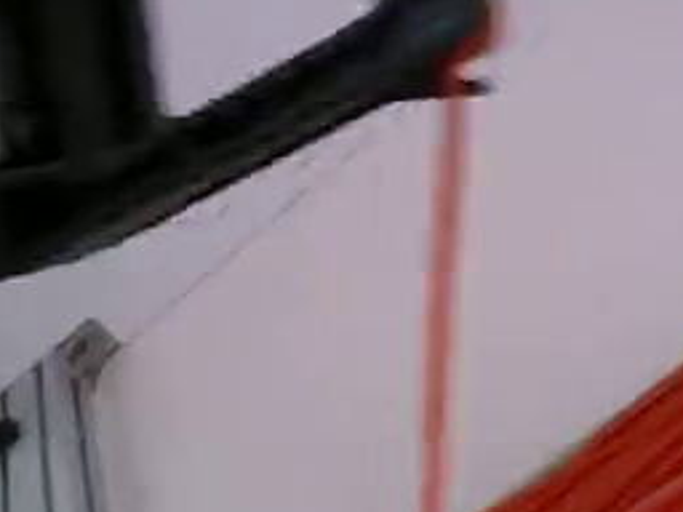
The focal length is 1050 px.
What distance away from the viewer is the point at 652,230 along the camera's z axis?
582 millimetres

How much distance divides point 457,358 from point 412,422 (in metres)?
0.047

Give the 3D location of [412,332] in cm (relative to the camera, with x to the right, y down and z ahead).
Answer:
(4.3, 4.8, 64.7)

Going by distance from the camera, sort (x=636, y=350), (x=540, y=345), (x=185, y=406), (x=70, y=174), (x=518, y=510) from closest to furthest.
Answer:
(x=70, y=174) → (x=518, y=510) → (x=636, y=350) → (x=540, y=345) → (x=185, y=406)

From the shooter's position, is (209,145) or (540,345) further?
(540,345)

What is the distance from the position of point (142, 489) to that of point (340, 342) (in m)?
0.171

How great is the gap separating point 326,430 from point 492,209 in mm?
180

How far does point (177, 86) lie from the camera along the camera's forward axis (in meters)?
0.792

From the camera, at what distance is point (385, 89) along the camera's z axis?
14.8 centimetres

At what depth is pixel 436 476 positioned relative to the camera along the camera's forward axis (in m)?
0.548

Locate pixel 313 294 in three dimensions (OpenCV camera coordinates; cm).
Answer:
(-2.0, 2.9, 74.5)

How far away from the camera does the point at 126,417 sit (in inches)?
30.75

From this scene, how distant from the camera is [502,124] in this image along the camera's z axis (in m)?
0.750

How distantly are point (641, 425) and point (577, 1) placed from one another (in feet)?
1.368

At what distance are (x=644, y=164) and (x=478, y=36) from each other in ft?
1.661

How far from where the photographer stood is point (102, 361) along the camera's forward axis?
2.824 ft

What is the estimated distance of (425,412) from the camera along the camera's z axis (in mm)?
589

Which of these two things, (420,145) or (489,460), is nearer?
(489,460)

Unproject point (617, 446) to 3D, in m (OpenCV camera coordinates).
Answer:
(0.128, 0.089, 0.484)

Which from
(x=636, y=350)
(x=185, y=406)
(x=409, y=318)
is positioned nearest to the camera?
(x=636, y=350)

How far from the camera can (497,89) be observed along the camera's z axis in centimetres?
78.7

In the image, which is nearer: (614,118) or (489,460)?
(489,460)

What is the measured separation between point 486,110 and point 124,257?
0.992ft
